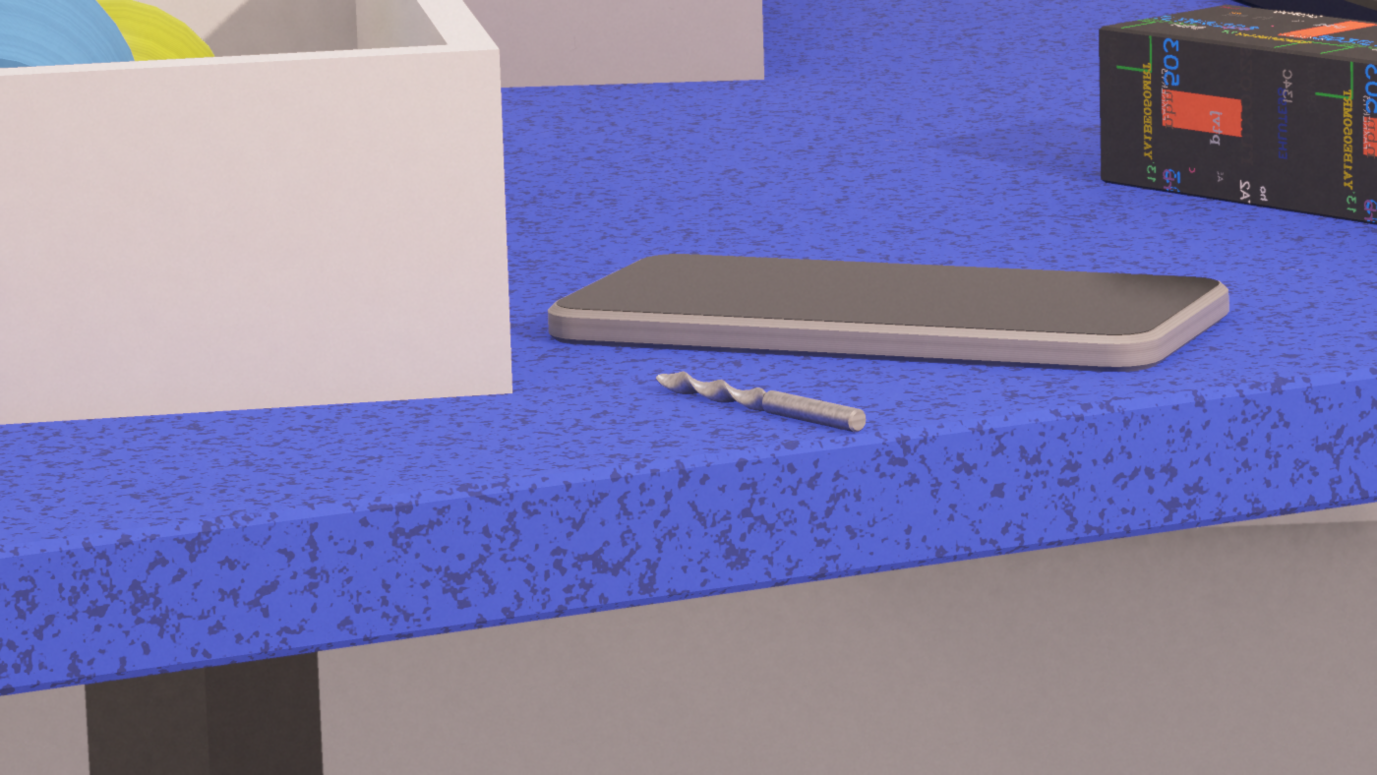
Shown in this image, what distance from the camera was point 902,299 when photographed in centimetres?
127.3

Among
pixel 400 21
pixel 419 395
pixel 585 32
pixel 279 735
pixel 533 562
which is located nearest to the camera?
pixel 533 562

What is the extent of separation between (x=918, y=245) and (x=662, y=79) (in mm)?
267

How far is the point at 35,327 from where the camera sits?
121.0 centimetres

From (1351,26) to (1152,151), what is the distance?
5.9 cm

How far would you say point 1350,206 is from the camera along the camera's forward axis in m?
1.390

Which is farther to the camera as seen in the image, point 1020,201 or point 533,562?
point 1020,201

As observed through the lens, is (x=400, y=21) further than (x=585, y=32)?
No

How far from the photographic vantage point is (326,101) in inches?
47.59

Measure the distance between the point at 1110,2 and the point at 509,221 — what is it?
1.255ft

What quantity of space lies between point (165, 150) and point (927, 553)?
7.19 inches

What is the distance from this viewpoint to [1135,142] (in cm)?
144.2

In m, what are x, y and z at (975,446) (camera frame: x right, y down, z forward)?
(0.060, 0.012, 1.188)

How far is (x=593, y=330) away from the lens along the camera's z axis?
1272mm

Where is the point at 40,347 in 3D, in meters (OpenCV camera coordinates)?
(-0.138, -0.008, 1.211)

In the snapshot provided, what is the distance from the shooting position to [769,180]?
147.2 cm

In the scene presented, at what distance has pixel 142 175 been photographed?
1.206 m
